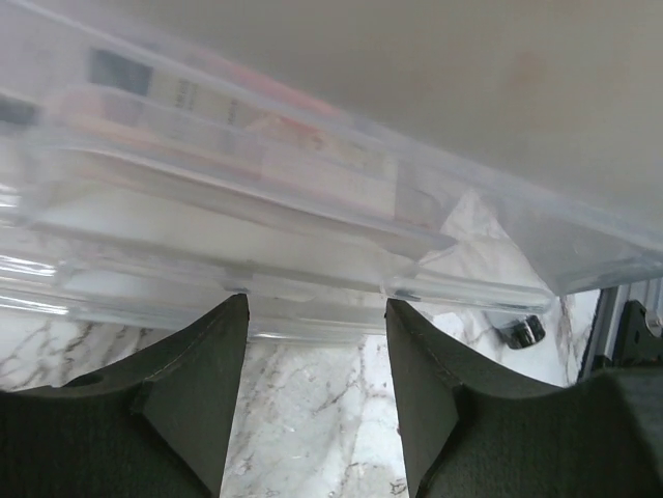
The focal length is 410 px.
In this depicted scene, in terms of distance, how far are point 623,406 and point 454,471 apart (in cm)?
4.5

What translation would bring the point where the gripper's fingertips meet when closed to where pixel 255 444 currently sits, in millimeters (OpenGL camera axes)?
(-36, -84, -68)

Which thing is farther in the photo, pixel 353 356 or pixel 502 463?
pixel 353 356

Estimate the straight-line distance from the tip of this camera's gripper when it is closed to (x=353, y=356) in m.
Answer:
0.123

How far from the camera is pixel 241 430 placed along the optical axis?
21.6 cm

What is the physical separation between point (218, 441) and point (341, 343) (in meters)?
0.153

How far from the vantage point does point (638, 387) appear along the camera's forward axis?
3.4cm

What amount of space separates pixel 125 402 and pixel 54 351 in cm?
16.0

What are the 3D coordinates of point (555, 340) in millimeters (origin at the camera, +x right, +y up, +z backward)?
(200, -78, -364)

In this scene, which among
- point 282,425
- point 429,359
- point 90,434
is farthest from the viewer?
point 282,425

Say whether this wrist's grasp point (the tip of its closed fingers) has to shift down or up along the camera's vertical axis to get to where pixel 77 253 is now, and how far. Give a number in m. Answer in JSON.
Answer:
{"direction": "up", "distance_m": 0.019}

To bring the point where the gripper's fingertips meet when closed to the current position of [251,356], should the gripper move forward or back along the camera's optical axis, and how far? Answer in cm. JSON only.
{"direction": "forward", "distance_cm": 8.0}

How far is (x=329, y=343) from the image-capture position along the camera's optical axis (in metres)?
0.255

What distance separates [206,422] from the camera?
0.329ft

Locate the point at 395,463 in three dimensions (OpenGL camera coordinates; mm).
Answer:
(38, -132, -254)

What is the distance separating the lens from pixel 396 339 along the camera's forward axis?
0.127 m

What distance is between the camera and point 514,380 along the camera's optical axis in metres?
0.075

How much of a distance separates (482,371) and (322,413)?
179 millimetres

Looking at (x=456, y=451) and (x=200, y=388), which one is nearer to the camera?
(x=456, y=451)

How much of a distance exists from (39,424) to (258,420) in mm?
188

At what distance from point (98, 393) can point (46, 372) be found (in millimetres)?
158

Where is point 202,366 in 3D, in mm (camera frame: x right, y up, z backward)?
(-32, -27, -97)

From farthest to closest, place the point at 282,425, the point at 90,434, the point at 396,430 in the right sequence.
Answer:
1. the point at 396,430
2. the point at 282,425
3. the point at 90,434

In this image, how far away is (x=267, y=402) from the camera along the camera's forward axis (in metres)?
0.227

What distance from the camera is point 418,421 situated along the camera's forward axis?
96 millimetres

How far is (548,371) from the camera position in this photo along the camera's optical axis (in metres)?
0.347
